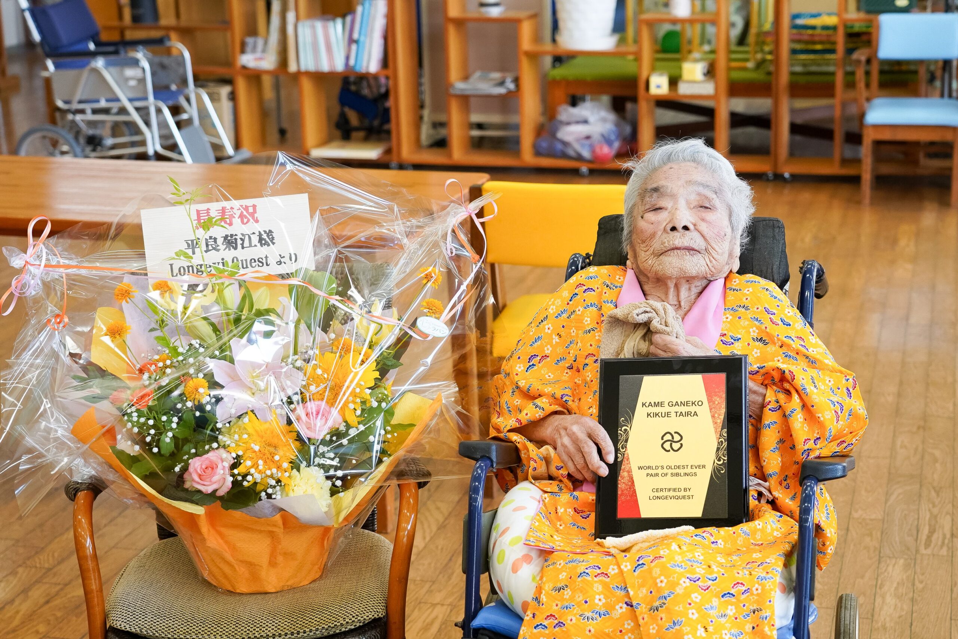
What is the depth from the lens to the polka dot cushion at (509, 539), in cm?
170.0
